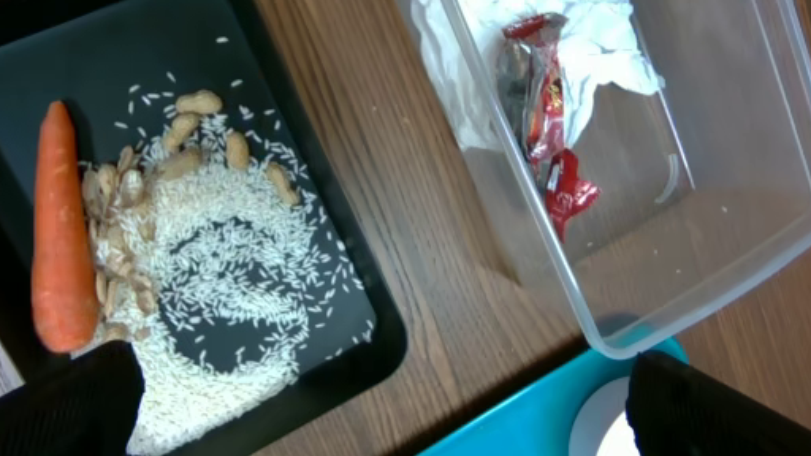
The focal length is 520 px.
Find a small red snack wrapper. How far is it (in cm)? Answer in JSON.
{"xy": [572, 195], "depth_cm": 31.7}
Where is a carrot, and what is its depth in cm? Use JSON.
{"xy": [65, 306], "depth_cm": 26.9}
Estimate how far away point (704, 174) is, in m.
0.383
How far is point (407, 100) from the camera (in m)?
0.338
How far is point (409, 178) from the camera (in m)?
0.341
